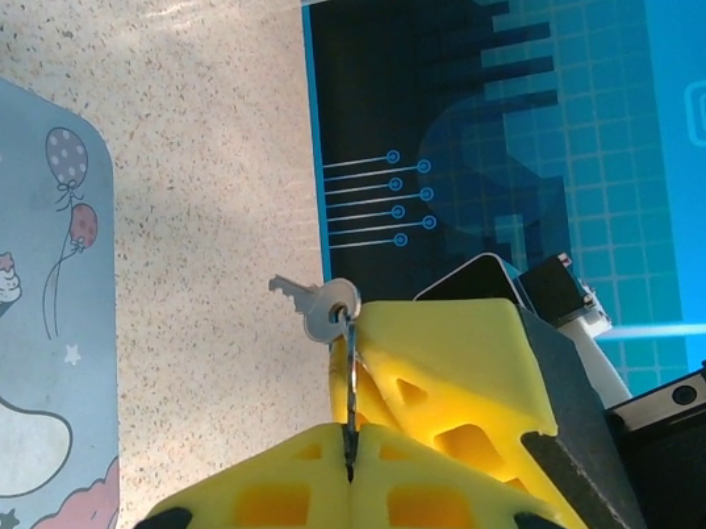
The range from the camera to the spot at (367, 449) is 0.080 meters.
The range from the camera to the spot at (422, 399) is 0.095 meters.
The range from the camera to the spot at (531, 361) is 0.100 meters.
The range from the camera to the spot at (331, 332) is 0.100 meters.
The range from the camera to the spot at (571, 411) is 0.101 meters.
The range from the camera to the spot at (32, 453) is 0.123 meters.
